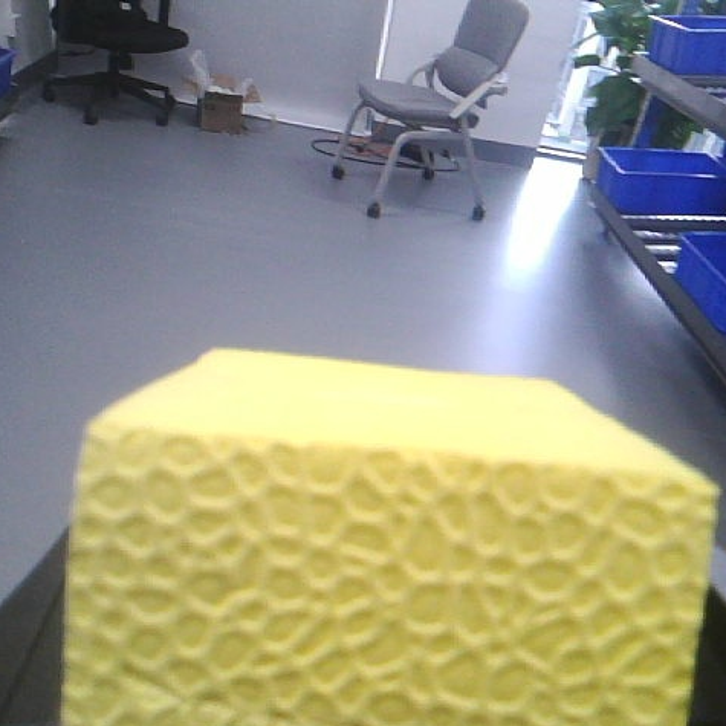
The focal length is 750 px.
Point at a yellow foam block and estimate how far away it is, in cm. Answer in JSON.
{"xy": [385, 550], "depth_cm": 6.8}
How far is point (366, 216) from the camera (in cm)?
314.8
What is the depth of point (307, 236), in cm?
286.2
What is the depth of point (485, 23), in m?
3.236
